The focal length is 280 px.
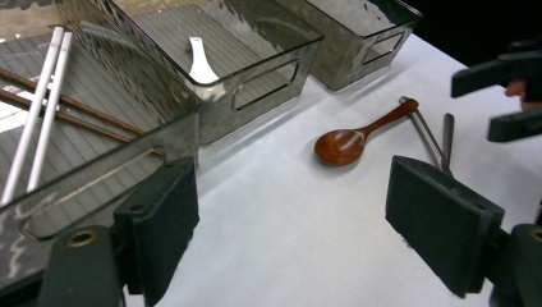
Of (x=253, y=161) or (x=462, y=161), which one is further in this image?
(x=462, y=161)

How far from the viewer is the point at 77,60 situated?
29.0cm

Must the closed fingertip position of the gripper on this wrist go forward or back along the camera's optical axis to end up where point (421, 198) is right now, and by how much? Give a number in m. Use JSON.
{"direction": "back", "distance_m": 0.031}

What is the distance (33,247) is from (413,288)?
0.872 ft

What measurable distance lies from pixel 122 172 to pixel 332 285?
19.2 centimetres

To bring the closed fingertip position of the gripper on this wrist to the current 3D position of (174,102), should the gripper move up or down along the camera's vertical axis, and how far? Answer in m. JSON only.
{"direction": "up", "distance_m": 0.048}

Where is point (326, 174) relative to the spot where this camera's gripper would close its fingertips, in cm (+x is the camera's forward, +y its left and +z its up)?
(16.0, -4.5, -1.3)

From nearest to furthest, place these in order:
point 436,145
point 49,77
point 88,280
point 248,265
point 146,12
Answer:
1. point 88,280
2. point 248,265
3. point 49,77
4. point 436,145
5. point 146,12

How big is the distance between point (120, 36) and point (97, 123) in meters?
0.080

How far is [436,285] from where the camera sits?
0.229 m

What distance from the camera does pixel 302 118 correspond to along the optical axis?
31.4 cm

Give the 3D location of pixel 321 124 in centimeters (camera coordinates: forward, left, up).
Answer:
(31.4, -5.7, 3.3)

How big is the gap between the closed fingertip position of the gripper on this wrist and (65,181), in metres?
0.117

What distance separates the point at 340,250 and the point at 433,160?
172 mm

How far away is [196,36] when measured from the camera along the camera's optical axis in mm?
360

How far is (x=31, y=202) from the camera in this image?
134 mm

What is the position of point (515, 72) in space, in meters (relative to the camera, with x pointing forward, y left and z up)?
(0.241, -0.214, 0.071)

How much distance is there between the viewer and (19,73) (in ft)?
0.870

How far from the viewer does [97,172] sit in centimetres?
15.3

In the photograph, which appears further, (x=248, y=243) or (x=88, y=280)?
(x=248, y=243)

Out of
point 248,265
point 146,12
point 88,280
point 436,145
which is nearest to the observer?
point 88,280

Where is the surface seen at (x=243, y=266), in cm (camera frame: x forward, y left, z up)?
(20.7, 2.0, -8.4)

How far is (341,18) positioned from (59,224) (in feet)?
1.509

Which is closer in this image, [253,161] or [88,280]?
[88,280]

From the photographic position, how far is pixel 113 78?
0.286m

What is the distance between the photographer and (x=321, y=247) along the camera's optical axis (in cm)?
22.8

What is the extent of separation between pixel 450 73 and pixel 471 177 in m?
0.213
